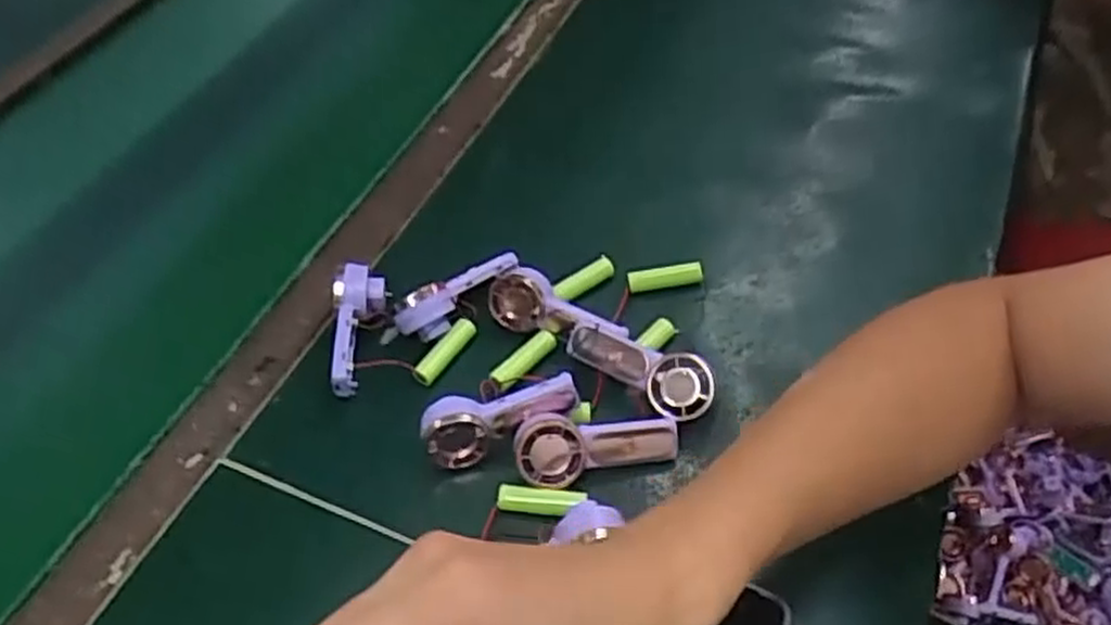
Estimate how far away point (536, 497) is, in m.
0.47
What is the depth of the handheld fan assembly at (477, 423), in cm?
49.6
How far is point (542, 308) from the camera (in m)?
0.54
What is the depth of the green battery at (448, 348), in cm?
55.8
